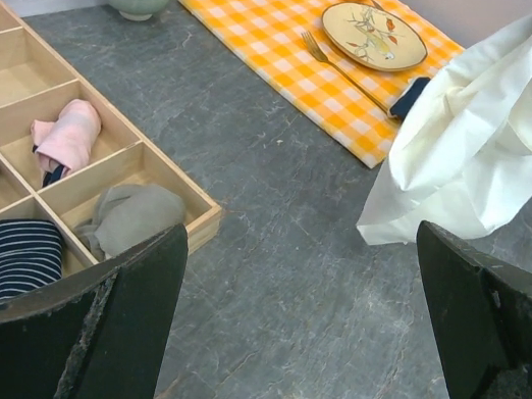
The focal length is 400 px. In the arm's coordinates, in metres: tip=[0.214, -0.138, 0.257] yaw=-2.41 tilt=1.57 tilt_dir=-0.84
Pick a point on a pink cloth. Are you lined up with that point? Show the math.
Pink cloth: pixel (62, 142)
Where the gripper would land if it went straight down: (232, 387)
Error right in the image ≈ -0.190 m
Error up in the image ≈ 0.189 m
Image right, in the arm's axes = (cos(yaw), sin(yaw)) = (cos(-2.41), sin(-2.41)) = (-0.744, -0.668)
Image up, in the arm's axes = (-sin(yaw), cos(yaw)) = (0.668, -0.744)
Move = error right × image right + error up × image up = -0.190 × (-0.744, -0.668) + 0.189 × (0.668, -0.744) = (0.268, -0.014) m
New position = tip + move = (0.214, -0.138) + (0.268, -0.014) = (0.482, -0.152) m
Distance to move = √(0.268² + (-0.014)²) = 0.268 m
Lined up (within 0.02 m)? 0.268 ≥ 0.02, so no
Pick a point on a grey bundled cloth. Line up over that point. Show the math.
Grey bundled cloth: pixel (130, 211)
Where the gripper would land if it went straight down: (232, 387)
Error right in the image ≈ -0.107 m
Error up in the image ≈ 0.116 m
Image right, in the arm's axes = (cos(yaw), sin(yaw)) = (cos(-2.41), sin(-2.41)) = (-0.744, -0.668)
Image up, in the arm's axes = (-sin(yaw), cos(yaw)) = (0.668, -0.744)
Move = error right × image right + error up × image up = -0.107 × (-0.744, -0.668) + 0.116 × (0.668, -0.744) = (0.157, -0.015) m
New position = tip + move = (0.214, -0.138) + (0.157, -0.015) = (0.371, -0.153) m
Distance to move = √(0.157² + (-0.015)²) = 0.158 m
Lined up before the move (within 0.02 m)? 0.158 ≥ 0.02, so no
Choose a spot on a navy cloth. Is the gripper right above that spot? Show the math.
Navy cloth: pixel (21, 261)
Where the gripper would land if it went straight down: (232, 387)
Error right in the image ≈ -0.175 m
Error up in the image ≈ 0.066 m
Image right, in the arm's axes = (cos(yaw), sin(yaw)) = (cos(-2.41), sin(-2.41)) = (-0.744, -0.668)
Image up, in the arm's axes = (-sin(yaw), cos(yaw)) = (0.668, -0.744)
Move = error right × image right + error up × image up = -0.175 × (-0.744, -0.668) + 0.066 × (0.668, -0.744) = (0.174, 0.068) m
New position = tip + move = (0.214, -0.138) + (0.174, 0.068) = (0.388, -0.070) m
Distance to move = √(0.174² + 0.068²) = 0.187 m
Lined up (within 0.02 m)? 0.187 ≥ 0.02, so no
